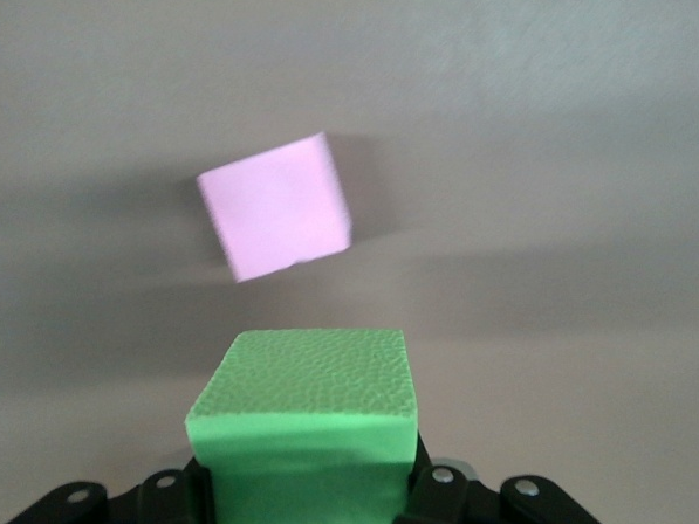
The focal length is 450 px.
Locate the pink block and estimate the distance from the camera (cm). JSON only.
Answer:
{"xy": [276, 221], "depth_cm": 23.1}

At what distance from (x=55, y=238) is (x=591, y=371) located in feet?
1.253

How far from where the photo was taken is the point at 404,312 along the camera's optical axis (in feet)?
1.021

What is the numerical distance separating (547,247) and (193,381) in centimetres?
26.4

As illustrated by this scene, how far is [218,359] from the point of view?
323mm

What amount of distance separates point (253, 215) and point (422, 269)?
0.124 m

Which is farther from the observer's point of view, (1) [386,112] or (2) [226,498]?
(1) [386,112]

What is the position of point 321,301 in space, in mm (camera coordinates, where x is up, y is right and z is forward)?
(-27, -19, 309)

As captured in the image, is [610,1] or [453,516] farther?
[610,1]

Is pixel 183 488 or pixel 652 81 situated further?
pixel 652 81

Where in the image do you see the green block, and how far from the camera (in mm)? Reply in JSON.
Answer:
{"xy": [305, 433], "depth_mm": 113}

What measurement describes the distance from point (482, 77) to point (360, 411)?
0.223m

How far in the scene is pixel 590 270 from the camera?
0.985 ft

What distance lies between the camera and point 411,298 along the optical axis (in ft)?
1.009

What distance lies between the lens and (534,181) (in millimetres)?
283

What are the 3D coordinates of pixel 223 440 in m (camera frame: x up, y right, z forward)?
(-0.046, -0.032, 0.115)

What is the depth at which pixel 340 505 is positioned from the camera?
118mm

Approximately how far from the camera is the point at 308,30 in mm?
258

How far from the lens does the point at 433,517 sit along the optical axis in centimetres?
9.2
